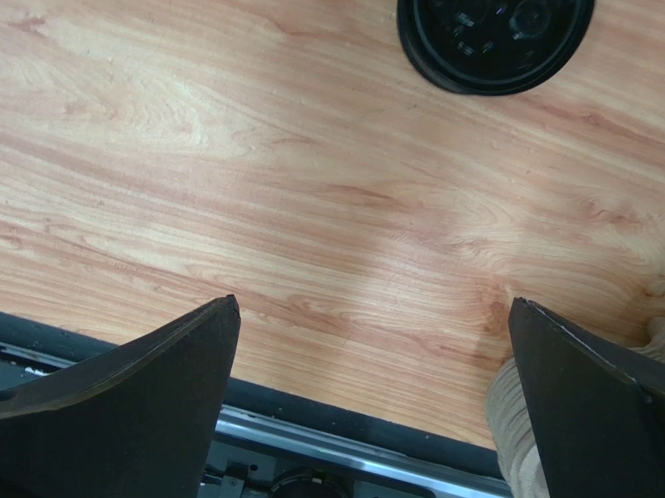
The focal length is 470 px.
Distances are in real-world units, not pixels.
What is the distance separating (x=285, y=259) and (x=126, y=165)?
12.4 cm

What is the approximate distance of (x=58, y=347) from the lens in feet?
1.240

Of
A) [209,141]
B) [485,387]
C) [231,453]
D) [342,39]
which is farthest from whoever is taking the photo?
[231,453]

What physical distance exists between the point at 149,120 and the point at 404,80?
0.169 m

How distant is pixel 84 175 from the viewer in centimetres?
33.5

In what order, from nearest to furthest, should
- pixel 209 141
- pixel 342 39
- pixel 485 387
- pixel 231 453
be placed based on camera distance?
pixel 342 39 < pixel 209 141 < pixel 485 387 < pixel 231 453

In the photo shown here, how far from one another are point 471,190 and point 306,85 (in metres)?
0.128

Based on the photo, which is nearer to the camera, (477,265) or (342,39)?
(342,39)

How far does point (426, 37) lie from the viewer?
22.8 centimetres

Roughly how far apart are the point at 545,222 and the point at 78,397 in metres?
0.305

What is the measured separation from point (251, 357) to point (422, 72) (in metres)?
0.235

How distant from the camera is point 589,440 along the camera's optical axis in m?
0.089

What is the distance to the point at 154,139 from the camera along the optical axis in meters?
0.324

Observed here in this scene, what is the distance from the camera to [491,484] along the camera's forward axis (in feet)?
1.236

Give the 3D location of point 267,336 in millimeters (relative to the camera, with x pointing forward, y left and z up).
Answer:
(356, 47, -65)

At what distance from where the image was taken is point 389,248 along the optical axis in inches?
12.96

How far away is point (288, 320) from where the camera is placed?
1.151 feet

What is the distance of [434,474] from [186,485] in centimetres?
31.5

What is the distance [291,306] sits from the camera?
0.347m

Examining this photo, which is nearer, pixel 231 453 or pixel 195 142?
pixel 195 142

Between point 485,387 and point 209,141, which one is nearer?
point 209,141

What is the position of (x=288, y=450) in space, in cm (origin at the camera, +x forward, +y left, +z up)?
(37.6, 3.4, -16.0)

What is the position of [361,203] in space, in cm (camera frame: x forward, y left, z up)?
(32.3, -2.0, 3.1)
